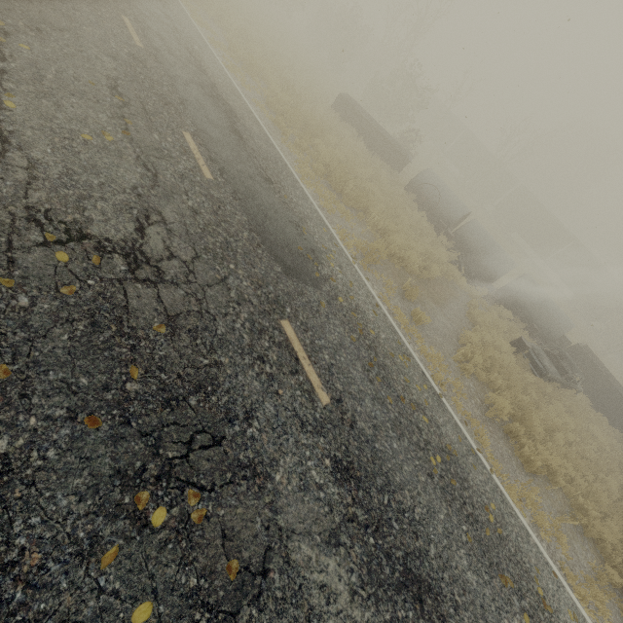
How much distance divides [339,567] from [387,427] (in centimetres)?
223

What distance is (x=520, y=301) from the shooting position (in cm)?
1658

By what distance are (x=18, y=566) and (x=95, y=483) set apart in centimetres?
61

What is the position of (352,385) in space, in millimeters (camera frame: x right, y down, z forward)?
(705, 1269, 5309)

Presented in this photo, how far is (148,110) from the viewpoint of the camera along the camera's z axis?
6.48 meters

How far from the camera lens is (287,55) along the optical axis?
70.2 ft

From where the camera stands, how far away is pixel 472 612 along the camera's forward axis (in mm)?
4109

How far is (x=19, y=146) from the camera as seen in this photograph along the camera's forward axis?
418cm

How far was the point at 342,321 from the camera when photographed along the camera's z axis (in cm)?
628

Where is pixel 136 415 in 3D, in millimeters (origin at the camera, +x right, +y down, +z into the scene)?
(-1762, 1045, 3141)

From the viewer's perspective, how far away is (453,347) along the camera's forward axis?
9.71 meters

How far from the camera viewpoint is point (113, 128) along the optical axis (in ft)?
18.0

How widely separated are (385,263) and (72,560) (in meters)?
9.75

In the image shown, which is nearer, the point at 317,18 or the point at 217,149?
the point at 217,149

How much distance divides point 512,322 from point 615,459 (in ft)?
21.7

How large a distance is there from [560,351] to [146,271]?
1612 centimetres

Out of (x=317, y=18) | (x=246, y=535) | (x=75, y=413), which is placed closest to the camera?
(x=75, y=413)

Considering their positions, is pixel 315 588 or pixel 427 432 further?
pixel 427 432

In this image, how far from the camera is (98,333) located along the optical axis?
3.38 metres

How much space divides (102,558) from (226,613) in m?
1.14

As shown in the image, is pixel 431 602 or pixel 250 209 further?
pixel 250 209

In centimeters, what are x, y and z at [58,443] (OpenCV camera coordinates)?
(-218, 114, 269)

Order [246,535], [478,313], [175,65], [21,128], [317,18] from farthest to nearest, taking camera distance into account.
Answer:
[317,18]
[478,313]
[175,65]
[21,128]
[246,535]
